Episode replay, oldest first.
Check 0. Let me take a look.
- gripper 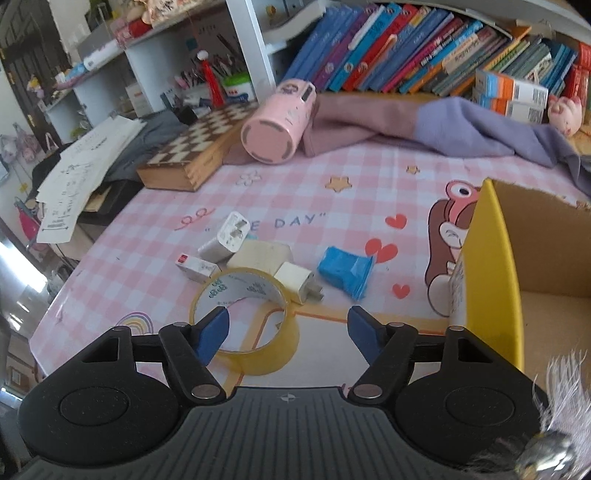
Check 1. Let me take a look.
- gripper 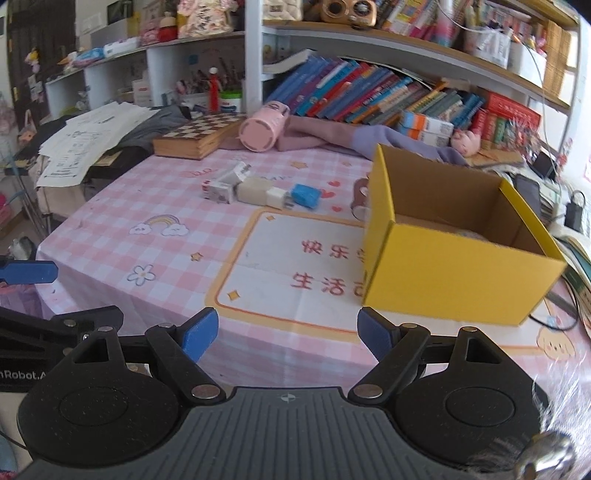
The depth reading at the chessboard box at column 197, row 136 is 582 mm.
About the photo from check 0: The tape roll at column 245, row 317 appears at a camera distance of 254 mm.
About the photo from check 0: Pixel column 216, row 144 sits 442 mm from the camera.
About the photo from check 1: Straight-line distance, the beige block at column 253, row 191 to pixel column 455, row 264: 318 mm.
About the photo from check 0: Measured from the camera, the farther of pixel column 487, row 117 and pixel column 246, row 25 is pixel column 246, row 25.
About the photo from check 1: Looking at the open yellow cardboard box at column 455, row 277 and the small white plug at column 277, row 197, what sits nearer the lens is the open yellow cardboard box.
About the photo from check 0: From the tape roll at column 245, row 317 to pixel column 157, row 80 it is 781 mm.
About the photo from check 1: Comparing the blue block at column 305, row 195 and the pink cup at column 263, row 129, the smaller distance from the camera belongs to the blue block.
